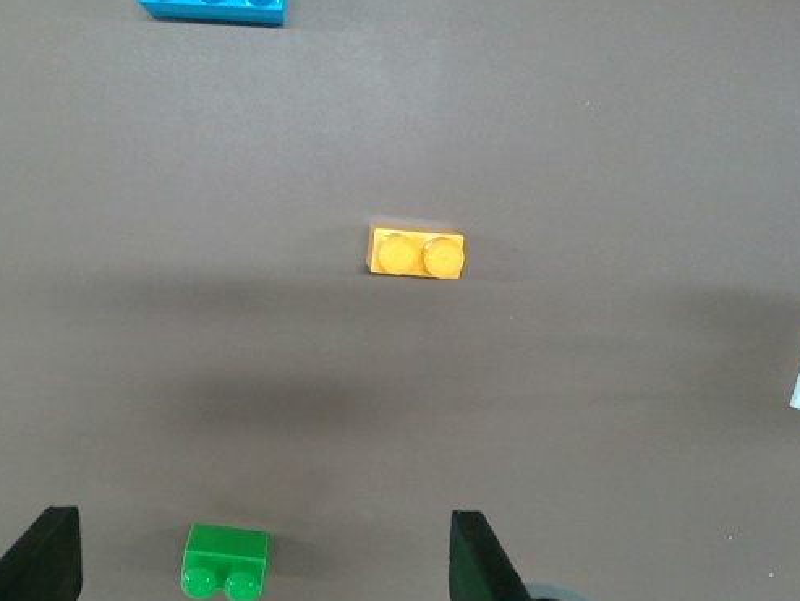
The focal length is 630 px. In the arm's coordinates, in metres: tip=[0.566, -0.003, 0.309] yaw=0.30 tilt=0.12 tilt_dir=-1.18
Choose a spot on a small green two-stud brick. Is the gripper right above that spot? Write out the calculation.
Small green two-stud brick: at (224, 562)
Spot straight below the gripper: (289, 282)
Error right in the picture: about -0.053 m
Error up in the picture: about -0.206 m
Picture right, in the arm's axes = (cos(yaw), sin(yaw)) = (cos(0.30), sin(0.30)) = (0.955, 0.296)
Picture up, in the arm's axes = (-sin(yaw), cos(yaw)) = (-0.296, 0.955)
Move = error right * picture right + error up * picture up = -0.053 * (0.955, 0.296) + (-0.206) * (-0.296, 0.955) = (0.010, -0.212) m
Goal = tip + move = (0.566, -0.003) + (0.010, -0.212) = (0.576, -0.215) m
Distance to move = sqrt(0.010^2 + (-0.212)^2) = 0.212 m
Lined up (within 0.02 m)? 0.212 >= 0.02, so no
